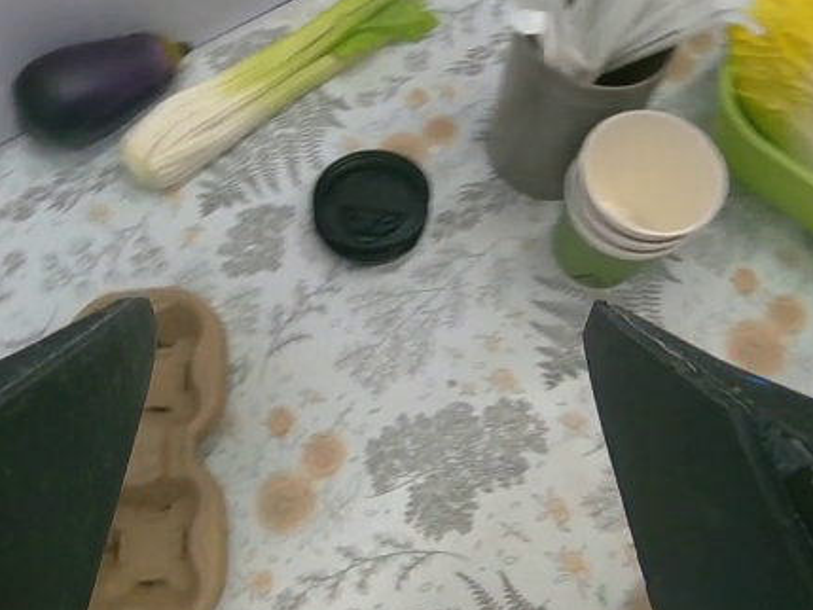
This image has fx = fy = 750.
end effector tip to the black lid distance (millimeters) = 434
